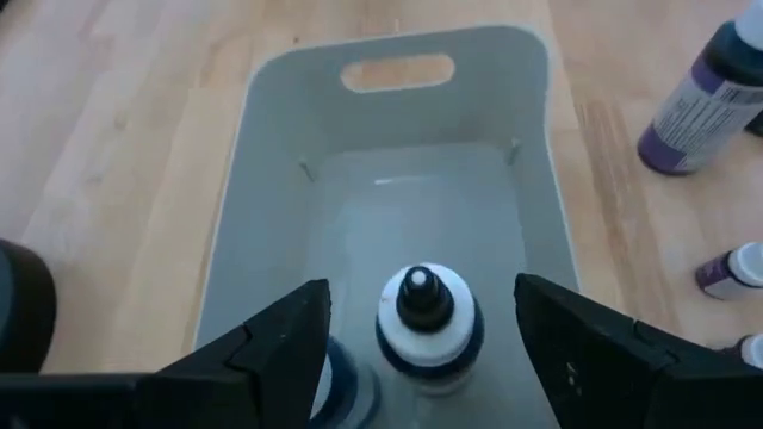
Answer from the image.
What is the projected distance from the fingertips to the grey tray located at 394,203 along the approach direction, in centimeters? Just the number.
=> 12.7
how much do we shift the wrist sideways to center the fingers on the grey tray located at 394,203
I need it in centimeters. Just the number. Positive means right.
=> -0.5
